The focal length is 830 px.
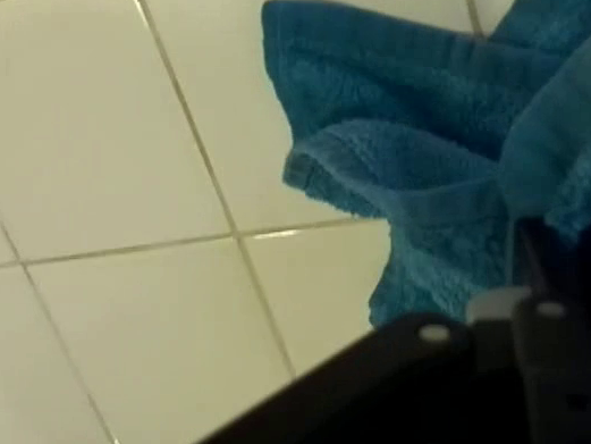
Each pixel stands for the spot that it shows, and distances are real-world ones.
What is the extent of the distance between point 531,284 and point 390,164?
3.14 inches

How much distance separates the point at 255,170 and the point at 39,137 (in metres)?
0.098

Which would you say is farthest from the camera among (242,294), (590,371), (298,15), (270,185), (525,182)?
(242,294)

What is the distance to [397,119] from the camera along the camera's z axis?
0.244 meters

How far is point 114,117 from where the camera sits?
325mm

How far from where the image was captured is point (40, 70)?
1.083 feet

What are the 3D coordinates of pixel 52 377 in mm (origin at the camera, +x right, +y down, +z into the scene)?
(-113, 73, 423)

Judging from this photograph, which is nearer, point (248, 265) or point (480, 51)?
point (480, 51)

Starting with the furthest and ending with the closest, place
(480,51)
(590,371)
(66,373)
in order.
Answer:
(66,373)
(480,51)
(590,371)

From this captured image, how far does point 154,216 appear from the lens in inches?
13.41

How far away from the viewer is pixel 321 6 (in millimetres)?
256

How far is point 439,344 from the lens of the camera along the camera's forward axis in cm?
11.7

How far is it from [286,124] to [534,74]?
0.097 metres

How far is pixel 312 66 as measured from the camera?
0.256 meters

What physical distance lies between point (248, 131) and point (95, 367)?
0.162m

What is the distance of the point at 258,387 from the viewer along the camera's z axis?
363 mm

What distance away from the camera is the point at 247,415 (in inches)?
4.19

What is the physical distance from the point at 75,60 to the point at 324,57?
11.2 centimetres

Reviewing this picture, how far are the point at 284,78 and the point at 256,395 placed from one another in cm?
15.7

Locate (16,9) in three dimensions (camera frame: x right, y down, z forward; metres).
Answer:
(-0.101, -0.079, 0.321)

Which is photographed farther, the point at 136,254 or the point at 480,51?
the point at 136,254

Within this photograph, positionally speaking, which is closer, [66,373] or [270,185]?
[270,185]

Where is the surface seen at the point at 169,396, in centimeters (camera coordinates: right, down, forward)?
(-5.5, 7.8, 39.2)
